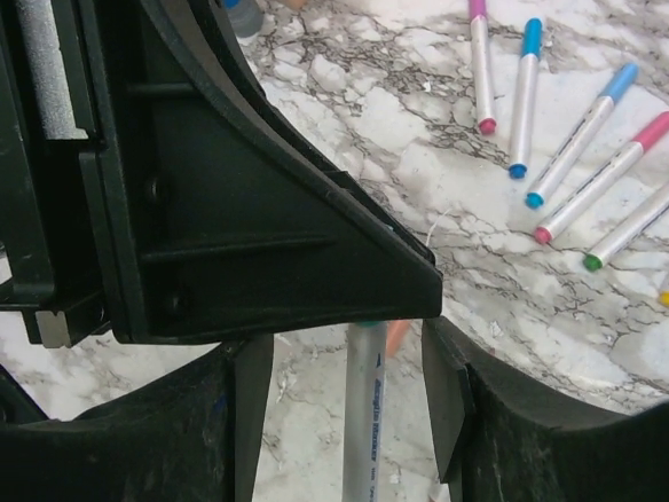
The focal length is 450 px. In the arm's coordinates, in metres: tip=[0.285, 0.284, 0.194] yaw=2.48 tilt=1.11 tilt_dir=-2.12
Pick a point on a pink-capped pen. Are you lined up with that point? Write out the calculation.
Pink-capped pen: at (482, 39)
Where the gripper would land if lowered vertically: (348, 323)
Error right in the image ≈ 0.066 m
Error up in the image ≈ 0.229 m
Image right, in the arm's axes = (cos(yaw), sin(yaw)) = (cos(2.48), sin(2.48)) = (-0.789, 0.614)
Image up, in the arm's axes = (-sin(yaw), cos(yaw)) = (-0.614, -0.789)
Move = error right × image right + error up × image up = 0.066 × (-0.789, 0.614) + 0.229 × (-0.614, -0.789) = (-0.193, -0.140) m
New position = tip + move = (0.285, 0.284) + (-0.193, -0.140) = (0.092, 0.144) m
Distance to move = √((-0.193)² + (-0.140)²) = 0.238 m
Lined up (within 0.02 m)? 0.238 ≥ 0.02, so no
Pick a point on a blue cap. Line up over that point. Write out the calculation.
Blue cap: at (624, 77)
Where the gripper would land if lowered vertically: (348, 323)
Error right in the image ≈ 0.160 m
Error up in the image ≈ 0.183 m
Image right, in the arm's axes = (cos(yaw), sin(yaw)) = (cos(2.48), sin(2.48)) = (-0.789, 0.614)
Image up, in the arm's axes = (-sin(yaw), cos(yaw)) = (-0.614, -0.789)
Move = error right × image right + error up × image up = 0.160 × (-0.789, 0.614) + 0.183 × (-0.614, -0.789) = (-0.239, -0.046) m
New position = tip + move = (0.285, 0.284) + (-0.239, -0.046) = (0.046, 0.238) m
Distance to move = √((-0.239)² + (-0.046)²) = 0.243 m
Lined up to begin with (within 0.02 m)? 0.243 ≥ 0.02, so no
